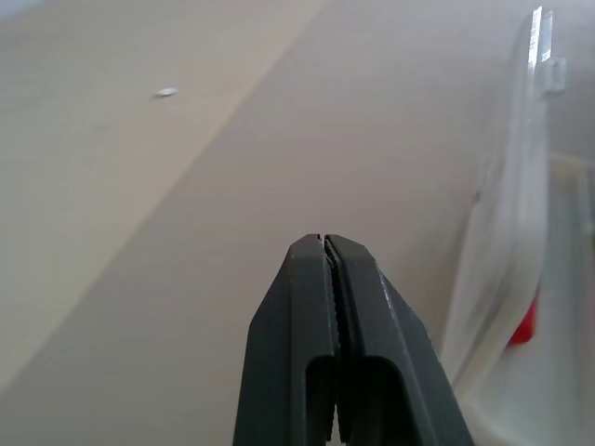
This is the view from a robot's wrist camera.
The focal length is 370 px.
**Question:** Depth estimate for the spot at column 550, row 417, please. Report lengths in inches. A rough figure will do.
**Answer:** The camera is 5 in from the spot at column 550, row 417.

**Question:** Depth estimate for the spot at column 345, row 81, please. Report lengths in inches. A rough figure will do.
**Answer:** The camera is 13 in from the spot at column 345, row 81.

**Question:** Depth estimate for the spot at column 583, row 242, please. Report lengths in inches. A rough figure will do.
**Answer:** The camera is 7 in from the spot at column 583, row 242.

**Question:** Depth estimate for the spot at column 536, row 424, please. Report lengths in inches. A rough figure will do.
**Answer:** The camera is 5 in from the spot at column 536, row 424.

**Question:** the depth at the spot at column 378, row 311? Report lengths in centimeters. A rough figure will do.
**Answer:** The camera is 6 cm from the spot at column 378, row 311.

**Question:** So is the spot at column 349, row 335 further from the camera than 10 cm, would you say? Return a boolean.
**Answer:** False

